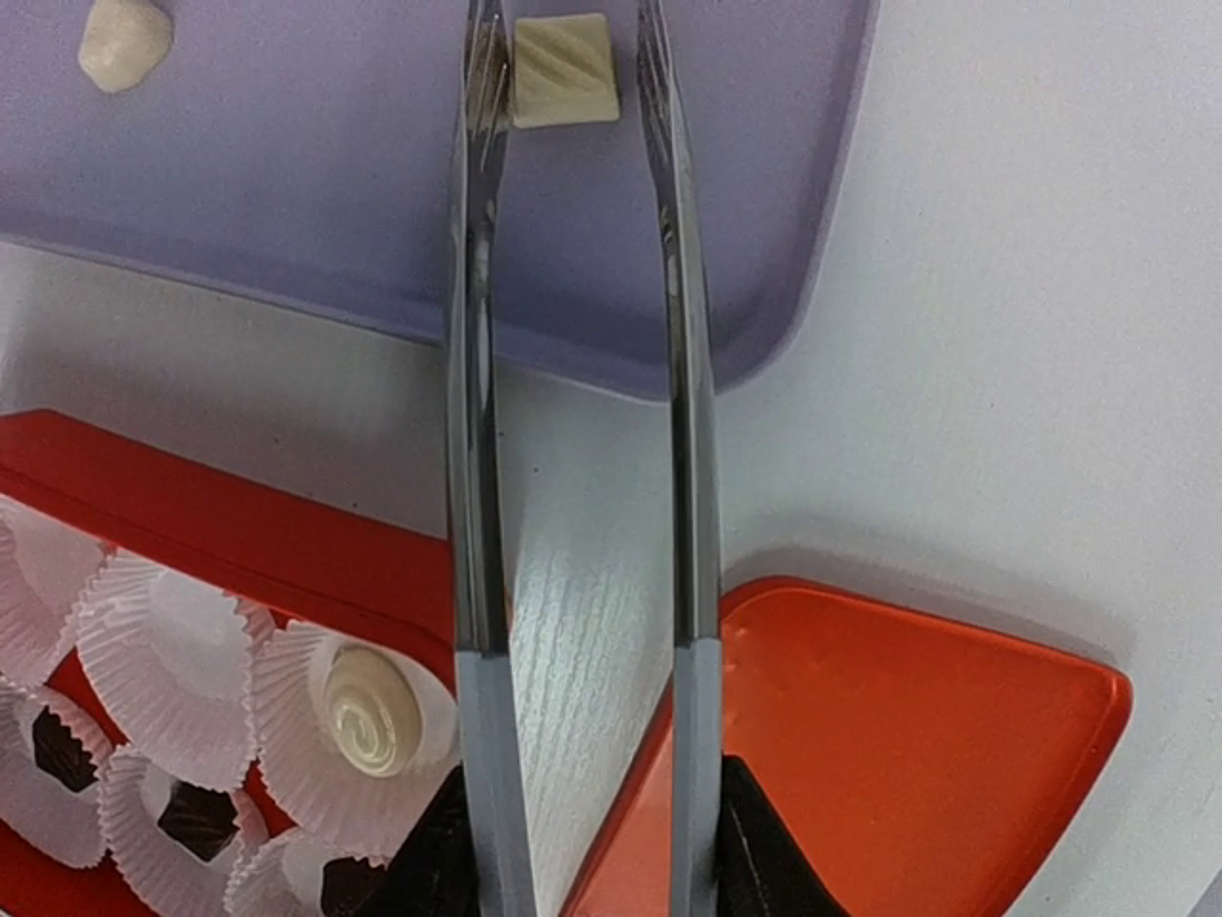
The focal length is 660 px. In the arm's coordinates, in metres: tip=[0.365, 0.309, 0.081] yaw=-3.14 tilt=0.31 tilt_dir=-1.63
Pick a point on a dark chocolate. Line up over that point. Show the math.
Dark chocolate: pixel (201, 816)
Where the gripper would land: (586, 604)
Offset right in the image ≈ -0.132 m
Offset up in the image ≈ -0.077 m
Image right, in the arm's axes = (cos(yaw), sin(yaw)) = (cos(-3.14), sin(-3.14)) = (-1.000, -0.002)
Image up, in the arm's axes = (-sin(yaw), cos(yaw)) = (0.002, -1.000)
Move = offset right * image right + offset up * image up = -0.132 * (-1.000, -0.002) + (-0.077) * (0.002, -1.000) = (0.132, 0.077) m
New position = tip + move = (0.365, 0.309) + (0.132, 0.077) = (0.497, 0.386) m
Length of the move = sqrt(0.132^2 + 0.077^2) = 0.153 m
Lined up before moving (within 0.02 m)? 0.153 >= 0.02, so no
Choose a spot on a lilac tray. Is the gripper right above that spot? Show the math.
Lilac tray: pixel (273, 170)
Where the gripper would land: (586, 604)
Offset right in the image ≈ -0.084 m
Offset up in the image ≈ 0.121 m
Image right, in the arm's axes = (cos(yaw), sin(yaw)) = (cos(-3.14), sin(-3.14)) = (-1.000, -0.002)
Image up, in the arm's axes = (-sin(yaw), cos(yaw)) = (0.002, -1.000)
Move = offset right * image right + offset up * image up = -0.084 * (-1.000, -0.002) + 0.121 * (0.002, -1.000) = (0.084, -0.121) m
New position = tip + move = (0.365, 0.309) + (0.084, -0.121) = (0.449, 0.188) m
Length of the move = sqrt(0.084^2 + (-0.121)^2) = 0.147 m
Lined up (within 0.02 m)? 0.147 >= 0.02, so no
